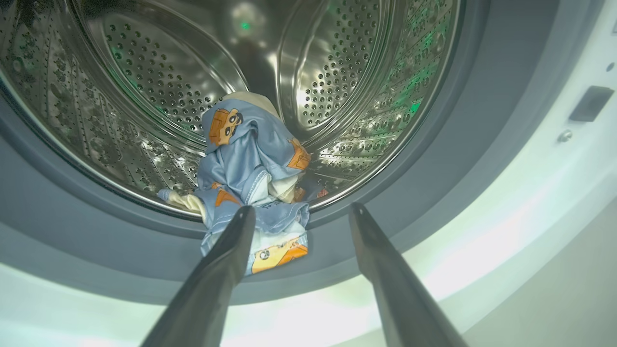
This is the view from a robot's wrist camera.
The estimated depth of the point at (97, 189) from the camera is 0.19 m.
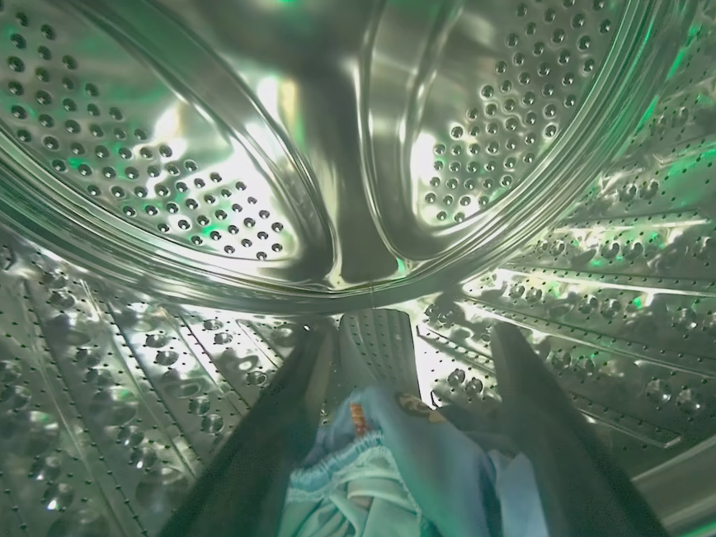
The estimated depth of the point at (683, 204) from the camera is 0.22 m.
